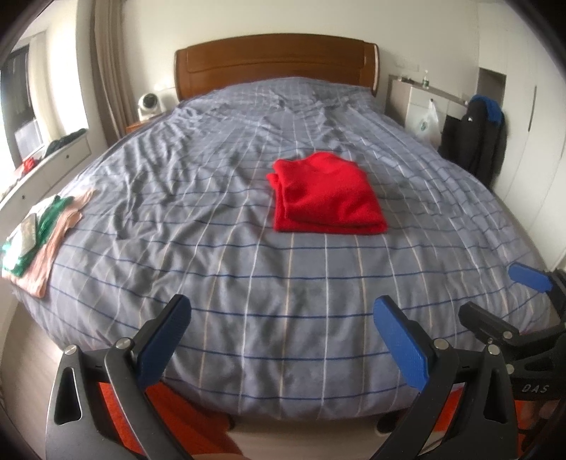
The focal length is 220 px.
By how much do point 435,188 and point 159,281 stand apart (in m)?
0.63

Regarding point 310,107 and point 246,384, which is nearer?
point 246,384

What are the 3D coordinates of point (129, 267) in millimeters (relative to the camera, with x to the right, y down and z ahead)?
(-233, 51, 273)

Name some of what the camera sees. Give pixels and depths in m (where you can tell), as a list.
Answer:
- white cabinet (421, 103): 1.220 m
- bed (219, 248): 0.309 m
- dark coat (474, 142)
- red garment (327, 194): 0.341 m
- orange rug (170, 418)
- wooden headboard (276, 64): 1.367 m

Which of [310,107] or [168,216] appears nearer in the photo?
[168,216]

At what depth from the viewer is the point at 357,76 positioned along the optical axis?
140.3cm

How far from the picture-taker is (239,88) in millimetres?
1297

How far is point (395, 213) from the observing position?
377mm

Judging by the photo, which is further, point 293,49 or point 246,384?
point 293,49

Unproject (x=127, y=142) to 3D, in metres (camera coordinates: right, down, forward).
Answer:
(-0.673, -0.405, 0.716)

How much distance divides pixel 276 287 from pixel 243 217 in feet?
0.47

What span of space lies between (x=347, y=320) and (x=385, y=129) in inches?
33.56

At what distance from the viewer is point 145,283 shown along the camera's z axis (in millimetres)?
259

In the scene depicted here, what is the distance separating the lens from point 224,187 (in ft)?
1.40

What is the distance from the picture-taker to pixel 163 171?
50.2cm

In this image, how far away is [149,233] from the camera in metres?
0.33

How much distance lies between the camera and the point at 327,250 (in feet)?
0.99

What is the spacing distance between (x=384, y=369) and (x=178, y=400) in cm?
24.2
